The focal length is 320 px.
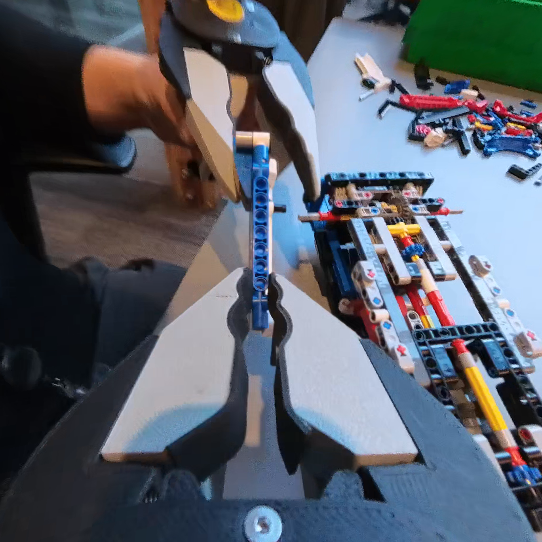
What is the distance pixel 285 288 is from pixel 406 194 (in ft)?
0.548

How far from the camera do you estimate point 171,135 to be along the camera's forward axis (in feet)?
1.025

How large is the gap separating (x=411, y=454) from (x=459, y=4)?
710mm

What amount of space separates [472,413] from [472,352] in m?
0.036

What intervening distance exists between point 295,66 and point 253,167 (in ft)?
0.369

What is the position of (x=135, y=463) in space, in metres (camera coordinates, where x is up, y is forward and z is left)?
(-0.038, 0.058, 0.027)

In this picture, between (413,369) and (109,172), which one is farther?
(109,172)

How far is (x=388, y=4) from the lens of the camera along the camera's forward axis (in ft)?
2.604

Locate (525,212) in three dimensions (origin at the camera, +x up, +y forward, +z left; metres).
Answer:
(0.059, 0.366, -0.275)

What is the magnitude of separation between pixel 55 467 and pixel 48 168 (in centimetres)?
40.1

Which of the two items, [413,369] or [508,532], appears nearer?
[508,532]

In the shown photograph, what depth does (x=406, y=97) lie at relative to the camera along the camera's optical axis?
0.519m

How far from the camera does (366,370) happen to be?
0.083 meters

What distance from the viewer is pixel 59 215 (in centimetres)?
128.4

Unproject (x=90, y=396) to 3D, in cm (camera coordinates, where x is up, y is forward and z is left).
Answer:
(-3.0, 7.1, 4.3)

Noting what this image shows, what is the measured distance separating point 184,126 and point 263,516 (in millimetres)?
282

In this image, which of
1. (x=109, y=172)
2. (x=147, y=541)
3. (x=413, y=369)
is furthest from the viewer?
(x=109, y=172)

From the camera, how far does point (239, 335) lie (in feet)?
0.357

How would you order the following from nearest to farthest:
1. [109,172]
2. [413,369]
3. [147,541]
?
[147,541] → [413,369] → [109,172]

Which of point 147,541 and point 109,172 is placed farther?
point 109,172

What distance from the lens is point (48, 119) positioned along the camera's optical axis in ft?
1.107

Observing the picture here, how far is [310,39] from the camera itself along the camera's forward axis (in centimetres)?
124.0

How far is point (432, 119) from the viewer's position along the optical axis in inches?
18.78
